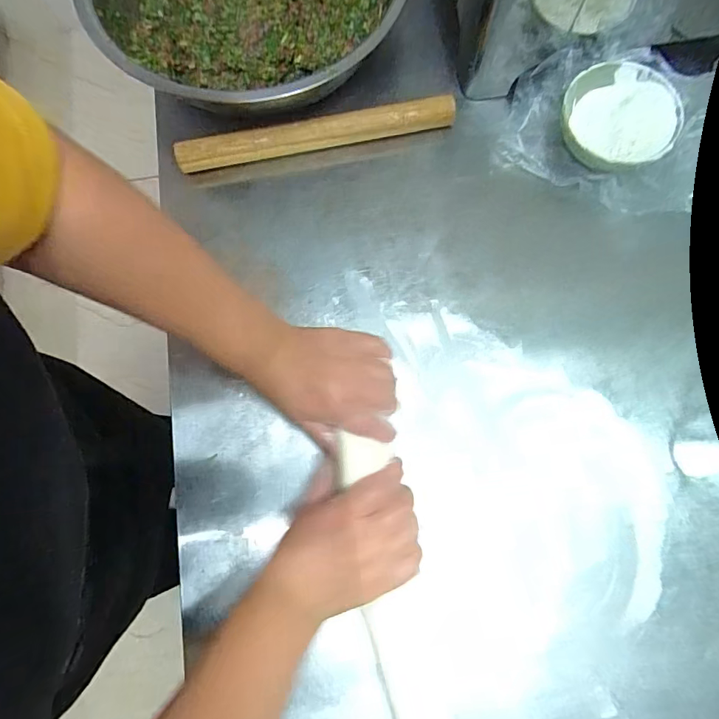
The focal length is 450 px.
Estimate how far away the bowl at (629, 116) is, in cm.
47.4
